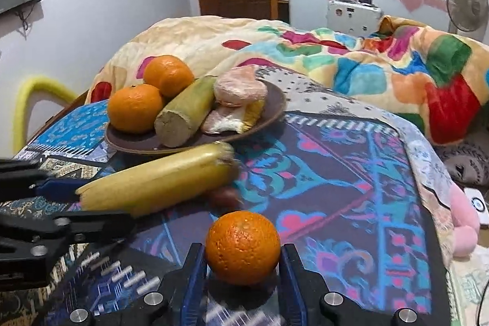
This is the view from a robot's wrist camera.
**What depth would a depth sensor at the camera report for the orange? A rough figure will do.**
4 in.

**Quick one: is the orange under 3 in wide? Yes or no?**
Yes.

